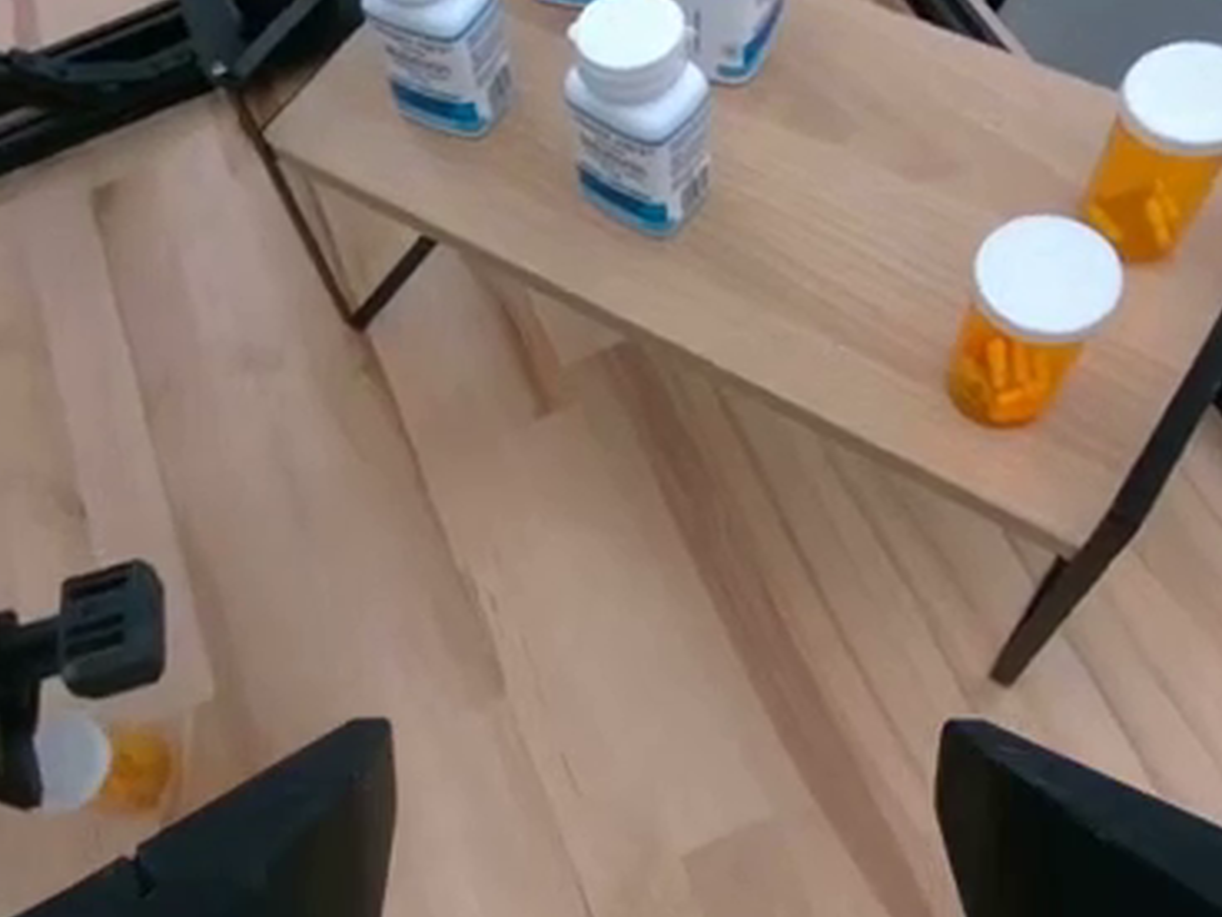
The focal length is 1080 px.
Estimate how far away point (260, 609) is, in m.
0.56
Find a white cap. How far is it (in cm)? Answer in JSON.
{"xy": [1044, 257], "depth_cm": 34.0}
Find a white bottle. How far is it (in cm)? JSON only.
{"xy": [632, 84], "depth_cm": 37.7}
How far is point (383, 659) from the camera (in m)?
0.55
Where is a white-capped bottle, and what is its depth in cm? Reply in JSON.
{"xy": [728, 38], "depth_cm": 44.5}
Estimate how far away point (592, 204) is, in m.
0.45
